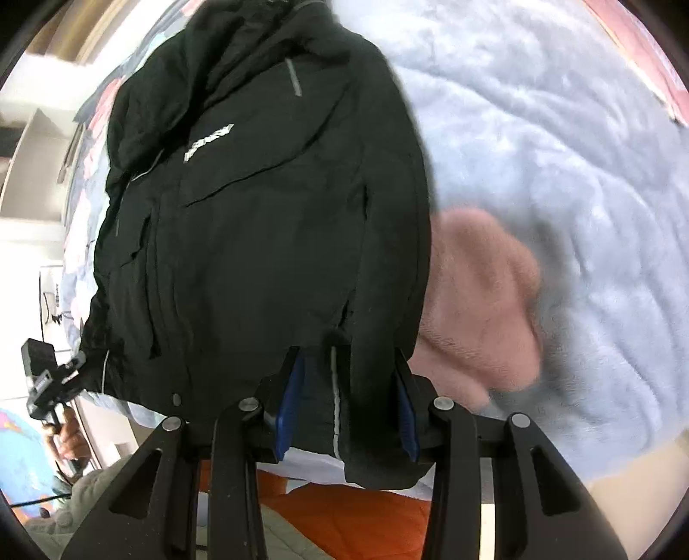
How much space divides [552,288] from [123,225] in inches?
17.30

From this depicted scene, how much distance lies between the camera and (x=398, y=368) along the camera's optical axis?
0.103 meters

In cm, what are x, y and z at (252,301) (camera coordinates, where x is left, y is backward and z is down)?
(6.0, -16.8, 0.9)

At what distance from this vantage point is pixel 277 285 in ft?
0.526

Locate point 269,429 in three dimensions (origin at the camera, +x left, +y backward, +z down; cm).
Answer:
(2.3, -7.2, 4.4)

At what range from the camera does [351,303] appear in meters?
0.143

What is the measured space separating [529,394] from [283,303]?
6.01 inches

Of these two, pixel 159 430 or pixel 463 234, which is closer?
pixel 159 430

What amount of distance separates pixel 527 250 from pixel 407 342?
0.255 ft

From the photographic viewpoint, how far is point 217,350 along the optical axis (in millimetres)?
183

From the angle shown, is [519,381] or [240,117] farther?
[240,117]

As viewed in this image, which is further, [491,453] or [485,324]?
[485,324]

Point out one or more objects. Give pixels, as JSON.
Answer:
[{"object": "orange cloth", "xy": [366, 512]}]

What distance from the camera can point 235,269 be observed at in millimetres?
175

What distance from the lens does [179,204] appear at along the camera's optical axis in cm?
21.0

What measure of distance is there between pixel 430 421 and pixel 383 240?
78 mm

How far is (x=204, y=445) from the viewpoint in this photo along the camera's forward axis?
65mm

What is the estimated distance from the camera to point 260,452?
2.65 inches
